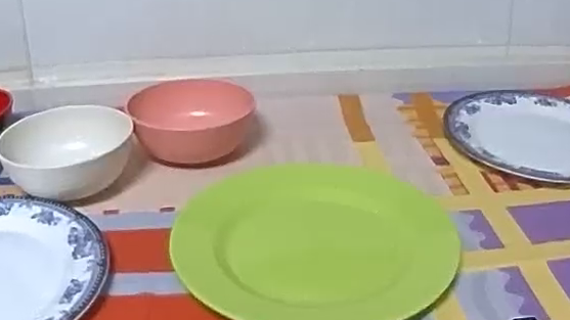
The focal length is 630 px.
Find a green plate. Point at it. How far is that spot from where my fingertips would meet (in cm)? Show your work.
Where the fingertips would meet: at (235, 307), depth ≈ 12.9 cm
Green plate: at (315, 250), depth ≈ 48.0 cm
Ahead = object depth - fingertip depth = 48.0 - 12.9 = 35.1 cm
Right of the fingertips ≈ 6.5 cm
Down from the fingertips ≈ 5.4 cm
Straight-line distance = √(ahead² + right² + down²) = √(35.1² + 6.5² + 5.4²) = 36.1 cm
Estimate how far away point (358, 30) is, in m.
0.72
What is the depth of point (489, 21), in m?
0.72
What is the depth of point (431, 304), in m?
0.40
